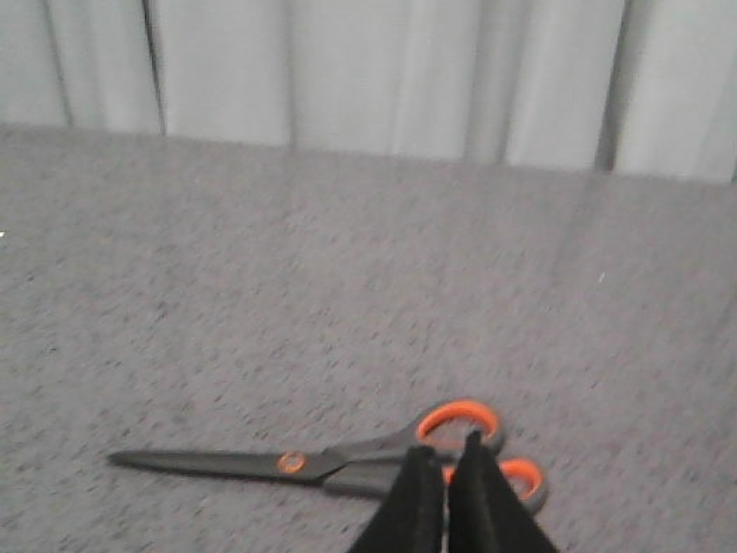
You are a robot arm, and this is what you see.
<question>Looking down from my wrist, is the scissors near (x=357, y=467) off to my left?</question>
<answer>Yes.</answer>
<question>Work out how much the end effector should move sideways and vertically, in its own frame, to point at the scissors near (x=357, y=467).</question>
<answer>1.6 inches left, 4.5 inches down.</answer>
